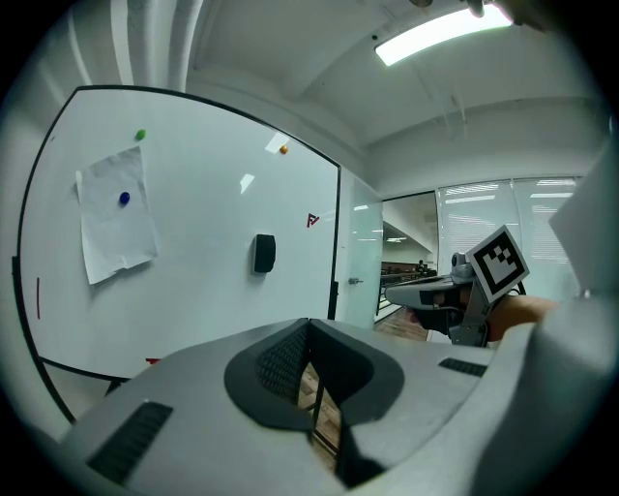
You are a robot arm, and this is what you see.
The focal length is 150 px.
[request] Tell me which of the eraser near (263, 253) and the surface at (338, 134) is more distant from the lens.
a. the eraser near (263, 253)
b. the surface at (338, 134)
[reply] b
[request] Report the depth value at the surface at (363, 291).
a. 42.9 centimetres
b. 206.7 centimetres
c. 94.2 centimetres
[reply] b
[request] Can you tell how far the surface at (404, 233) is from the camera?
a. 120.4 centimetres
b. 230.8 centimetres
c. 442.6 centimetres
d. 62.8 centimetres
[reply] b
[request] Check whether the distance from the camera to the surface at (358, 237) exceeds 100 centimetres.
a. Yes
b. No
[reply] a
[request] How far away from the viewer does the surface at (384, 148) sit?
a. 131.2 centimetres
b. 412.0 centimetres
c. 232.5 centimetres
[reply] c
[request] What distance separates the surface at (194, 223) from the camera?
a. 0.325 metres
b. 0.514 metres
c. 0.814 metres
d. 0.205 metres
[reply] a
